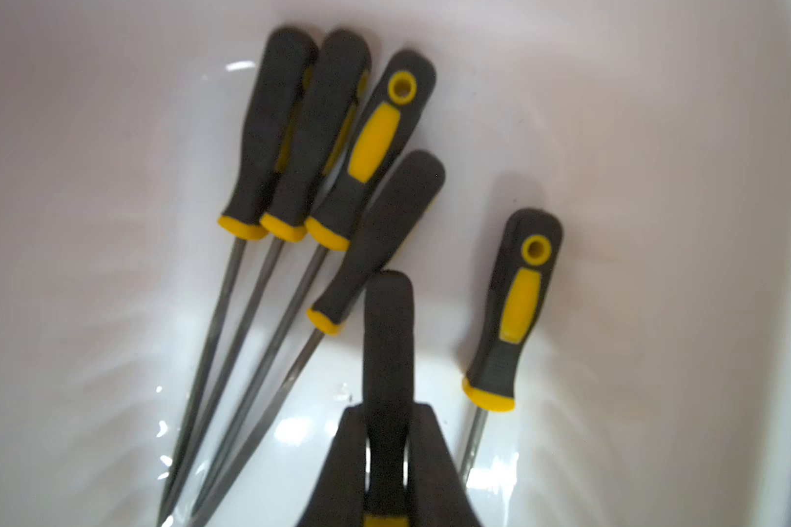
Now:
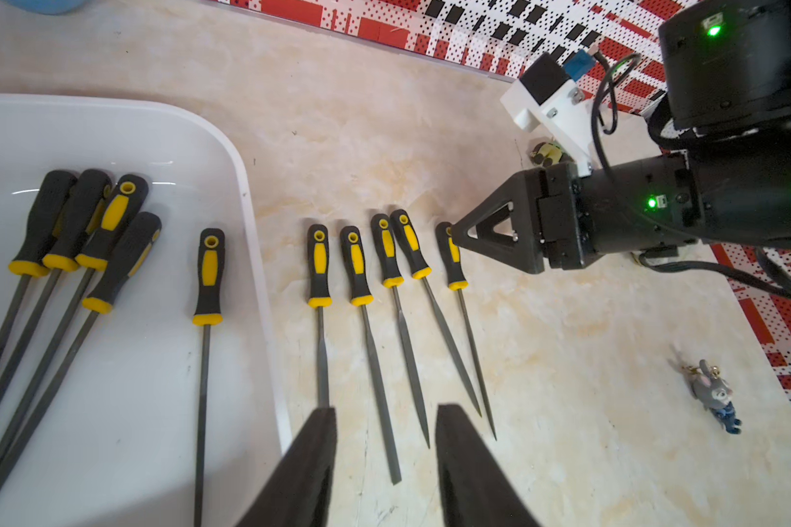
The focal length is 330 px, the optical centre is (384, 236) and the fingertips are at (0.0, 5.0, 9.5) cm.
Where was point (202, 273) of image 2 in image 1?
[502, 314]
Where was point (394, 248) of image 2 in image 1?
out of view
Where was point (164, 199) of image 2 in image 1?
[453, 110]
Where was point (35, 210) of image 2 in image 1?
[253, 119]
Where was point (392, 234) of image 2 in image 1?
out of view
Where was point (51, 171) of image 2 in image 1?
[278, 27]
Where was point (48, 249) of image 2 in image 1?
[268, 196]
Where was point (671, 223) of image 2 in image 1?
out of view
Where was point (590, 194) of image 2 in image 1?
out of view
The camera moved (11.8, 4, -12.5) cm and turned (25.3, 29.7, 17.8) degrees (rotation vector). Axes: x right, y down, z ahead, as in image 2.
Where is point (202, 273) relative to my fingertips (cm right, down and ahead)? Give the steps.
Match in image 1: (502, 314)
Lens distortion: small
Without the rotation = (502, 314) rotated by (-25.3, -29.7, -17.8) degrees = (377, 465)
Shift in y = 465 - 273 = 192 px
Pixels from centre = 465 - 236 = 229 px
Depth = (focal length × move down - pixels from centre × move ahead) / shift = (330 × 4 - 229 × (-12.5)) / 192 = (1320 - (-2862.5)) / 192 = 4182.5 / 192 = 21.8 cm
Right of the camera ≈ -12.1 cm
Down from the camera ≈ 2.3 cm
Offset = (right, down, depth) - fingertips = (-12.1, 2.3, 21.8) - (0.0, 5.0, 9.5) = (-12.1, -2.7, 12.3) cm
Between the fingers? no
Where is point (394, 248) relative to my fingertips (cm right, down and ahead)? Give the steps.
Match in image 1: out of view, so can't triangulate
Depth by eye ≈ 28.3 cm
Right of the camera = (x - centre x) × depth / focal length = (394 - 384) × 28.3 / 330 = 0.9 cm
Down from the camera = (y - centre y) × depth / focal length = (248 - 236) × 28.3 / 330 = 1.0 cm
Offset = (right, down, depth) - fingertips = (0.9, 1.0, 28.3) - (0.0, 5.0, 9.5) = (0.9, -4.0, 18.8) cm
Between the fingers? no
